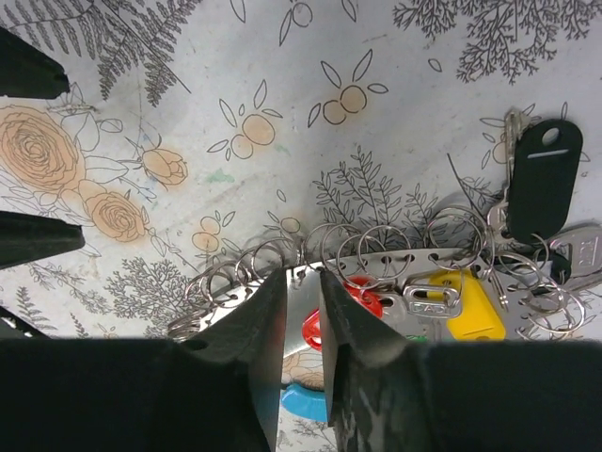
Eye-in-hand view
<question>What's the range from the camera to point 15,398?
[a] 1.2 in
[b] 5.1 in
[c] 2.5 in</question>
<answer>a</answer>
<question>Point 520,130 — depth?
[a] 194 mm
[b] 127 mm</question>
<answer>b</answer>
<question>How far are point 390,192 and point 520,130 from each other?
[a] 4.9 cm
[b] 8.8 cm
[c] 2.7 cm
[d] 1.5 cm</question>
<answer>a</answer>
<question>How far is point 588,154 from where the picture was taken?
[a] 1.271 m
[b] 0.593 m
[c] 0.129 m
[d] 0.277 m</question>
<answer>c</answer>
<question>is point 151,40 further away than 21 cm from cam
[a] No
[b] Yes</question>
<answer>a</answer>
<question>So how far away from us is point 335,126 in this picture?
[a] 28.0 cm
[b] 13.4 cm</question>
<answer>b</answer>
